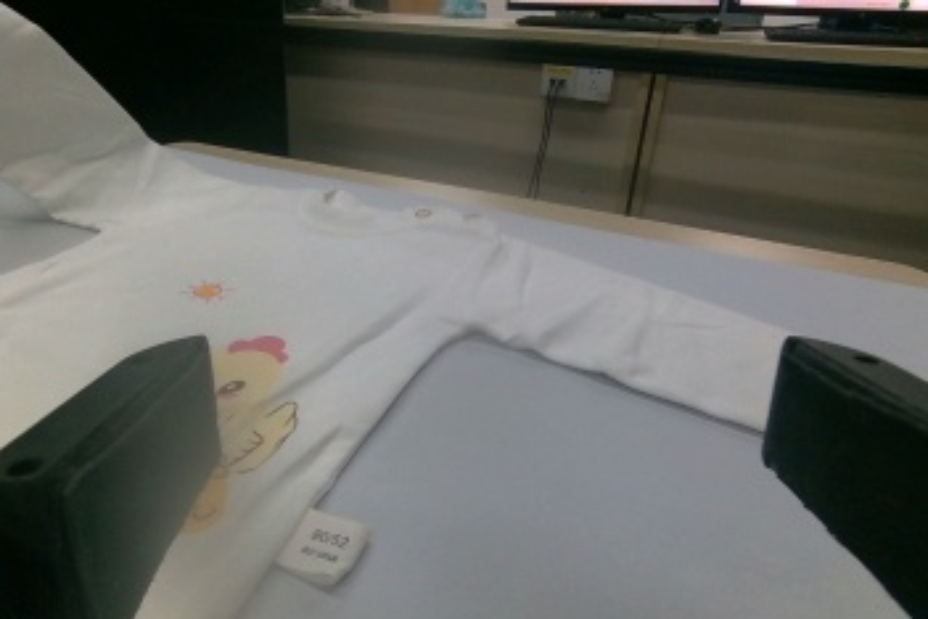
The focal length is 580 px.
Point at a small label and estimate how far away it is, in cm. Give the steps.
Location: (323, 548)
Opposite edges: (306, 578), (341, 519)
Apparent size = √((341 - 306)² + (578 - 519)²) = 69 px
Actual size ≈ 2.1 cm
Distance from the camera = focal length · actual size / apparent size = 580 · 2.1 / 69 = 17.7 cm
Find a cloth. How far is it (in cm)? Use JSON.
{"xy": [329, 284], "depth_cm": 34.0}
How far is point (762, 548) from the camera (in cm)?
18.7
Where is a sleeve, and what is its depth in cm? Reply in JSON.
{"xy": [19, 101], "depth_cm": 39.1}
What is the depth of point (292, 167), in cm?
63.8
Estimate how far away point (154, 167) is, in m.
0.471
